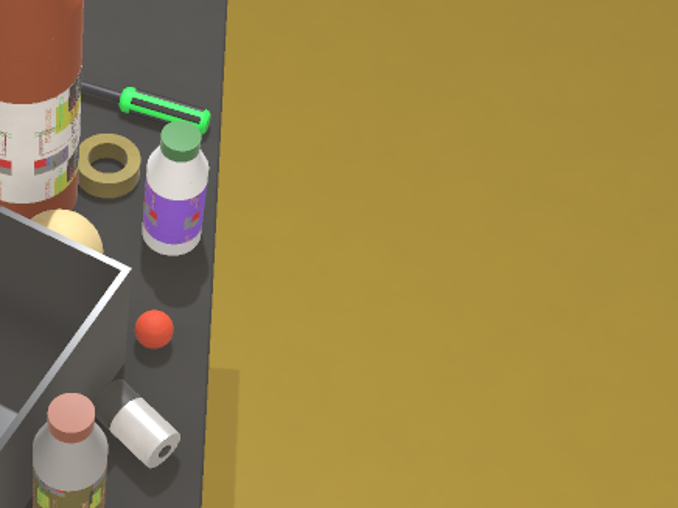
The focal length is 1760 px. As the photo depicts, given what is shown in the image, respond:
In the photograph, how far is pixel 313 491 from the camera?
6.773 ft

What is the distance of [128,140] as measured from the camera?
142.5 cm

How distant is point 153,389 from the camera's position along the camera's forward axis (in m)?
1.310

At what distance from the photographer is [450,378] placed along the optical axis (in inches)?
86.09

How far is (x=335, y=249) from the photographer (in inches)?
89.87

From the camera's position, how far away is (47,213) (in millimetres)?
1318

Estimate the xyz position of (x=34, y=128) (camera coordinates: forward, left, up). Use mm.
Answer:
(1279, 222, 92)

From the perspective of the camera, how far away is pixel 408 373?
85.91 inches

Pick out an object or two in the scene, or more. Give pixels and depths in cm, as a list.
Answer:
- ball (154,330): 131.0 cm
- bottle (174,191): 132.1 cm
- battery (136,423): 125.4 cm

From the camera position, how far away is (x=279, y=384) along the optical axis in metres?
2.147

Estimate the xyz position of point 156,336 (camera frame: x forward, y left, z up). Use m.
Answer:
(1.311, 0.136, -0.061)
